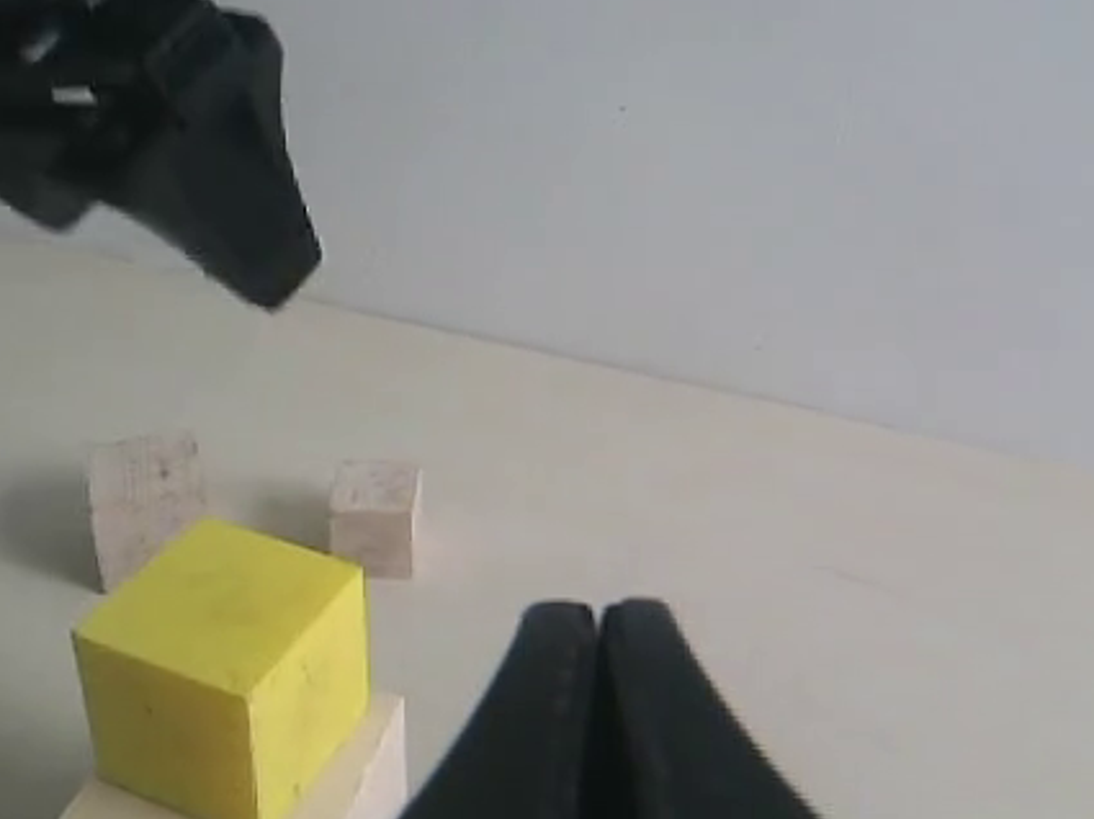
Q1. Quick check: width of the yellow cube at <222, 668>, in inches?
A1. around 4 in

